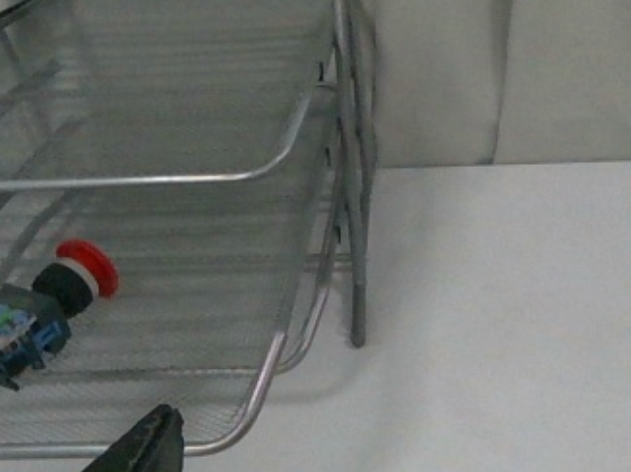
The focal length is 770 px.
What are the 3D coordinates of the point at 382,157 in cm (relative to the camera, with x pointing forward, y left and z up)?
(74.9, -6.6, 7.6)

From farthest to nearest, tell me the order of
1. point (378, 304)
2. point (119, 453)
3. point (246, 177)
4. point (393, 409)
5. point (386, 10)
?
point (386, 10), point (378, 304), point (393, 409), point (246, 177), point (119, 453)

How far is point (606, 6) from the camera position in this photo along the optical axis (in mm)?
644

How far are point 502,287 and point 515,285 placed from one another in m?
0.01

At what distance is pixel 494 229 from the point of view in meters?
0.64

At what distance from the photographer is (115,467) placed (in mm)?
87

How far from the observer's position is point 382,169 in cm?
75.4

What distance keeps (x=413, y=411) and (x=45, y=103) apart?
440 millimetres

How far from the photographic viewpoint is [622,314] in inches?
20.96

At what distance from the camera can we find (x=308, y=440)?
461mm

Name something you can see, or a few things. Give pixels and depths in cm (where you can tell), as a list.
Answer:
- rack (78,178)
- button (30,312): 38.9 cm

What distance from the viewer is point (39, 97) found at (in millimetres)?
697

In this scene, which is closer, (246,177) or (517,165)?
(246,177)

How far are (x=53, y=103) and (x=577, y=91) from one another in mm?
473

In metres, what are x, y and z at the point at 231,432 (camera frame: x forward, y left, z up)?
(0.334, 0.035, -0.084)

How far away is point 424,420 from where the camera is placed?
1.525 ft

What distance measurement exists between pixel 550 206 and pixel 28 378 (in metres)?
0.46

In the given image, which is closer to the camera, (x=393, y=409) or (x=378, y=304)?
(x=393, y=409)
